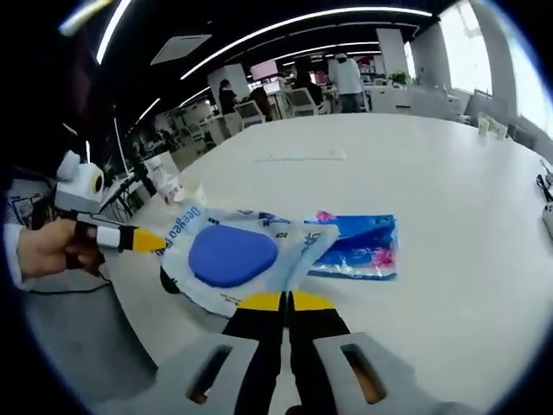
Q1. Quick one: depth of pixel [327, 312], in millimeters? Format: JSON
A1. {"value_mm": 80}

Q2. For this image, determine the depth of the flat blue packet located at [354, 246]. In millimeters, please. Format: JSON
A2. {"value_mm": 230}

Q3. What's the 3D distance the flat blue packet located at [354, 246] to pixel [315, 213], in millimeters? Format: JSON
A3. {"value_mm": 105}

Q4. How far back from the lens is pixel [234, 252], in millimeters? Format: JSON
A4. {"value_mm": 173}

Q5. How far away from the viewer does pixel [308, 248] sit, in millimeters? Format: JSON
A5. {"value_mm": 147}

